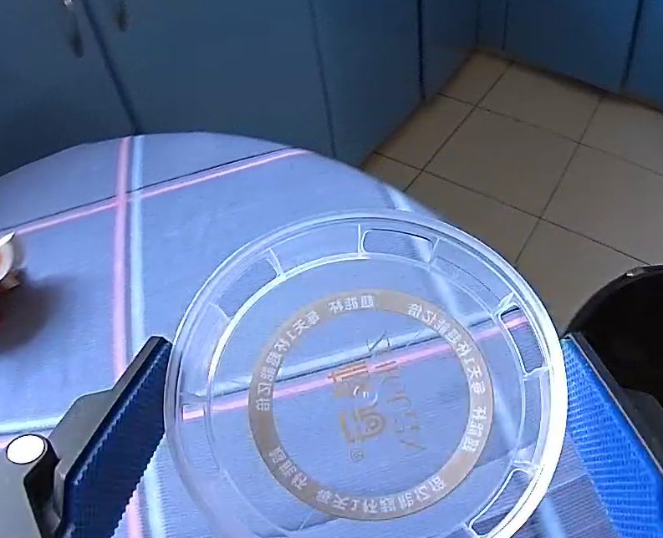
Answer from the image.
1. Length of the straight line joining the surface at 468,101 and the surface at 96,152?
1154 millimeters
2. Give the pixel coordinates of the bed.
not in this picture
3. Please tell me the depth of the blue checked tablecloth at 166,211 as seen from the camera.
319 millimeters
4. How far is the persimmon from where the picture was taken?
persimmon not found
